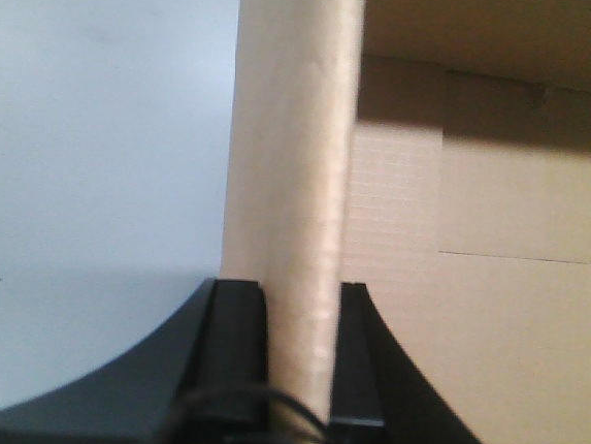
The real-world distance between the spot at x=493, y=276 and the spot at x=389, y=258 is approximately 3.0 inches.
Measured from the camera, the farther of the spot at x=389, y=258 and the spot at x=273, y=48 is the spot at x=389, y=258.
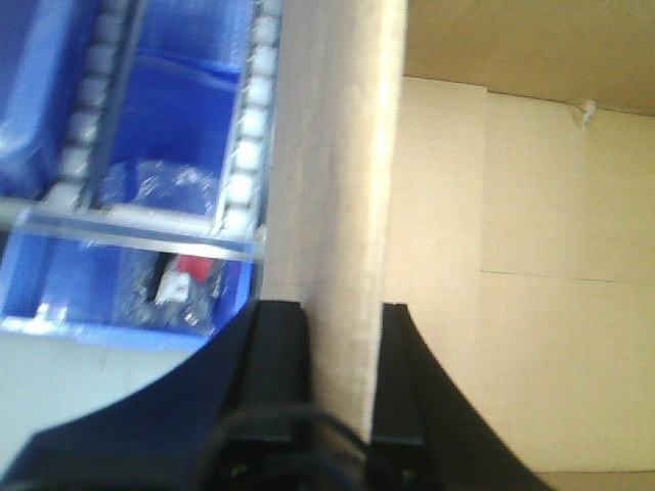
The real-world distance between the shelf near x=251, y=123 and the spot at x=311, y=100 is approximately 14.5 inches.
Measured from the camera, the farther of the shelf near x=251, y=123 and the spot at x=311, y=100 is the shelf near x=251, y=123.
